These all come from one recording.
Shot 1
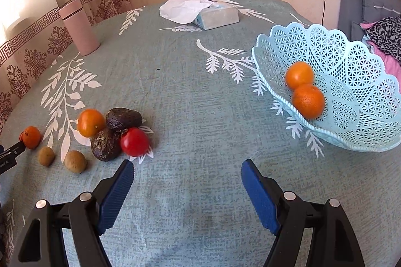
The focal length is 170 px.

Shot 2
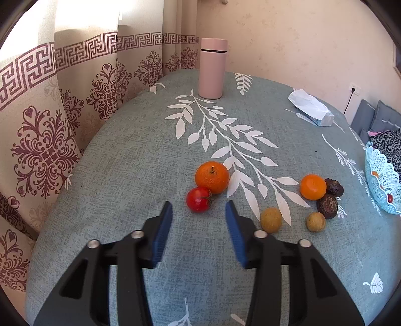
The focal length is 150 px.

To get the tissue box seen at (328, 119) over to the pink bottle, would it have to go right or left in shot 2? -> left
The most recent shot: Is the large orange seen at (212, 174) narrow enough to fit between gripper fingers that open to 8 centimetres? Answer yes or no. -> Yes
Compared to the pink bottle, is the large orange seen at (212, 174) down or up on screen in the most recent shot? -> down
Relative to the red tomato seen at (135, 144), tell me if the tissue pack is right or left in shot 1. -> right
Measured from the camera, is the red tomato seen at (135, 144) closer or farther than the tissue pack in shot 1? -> closer
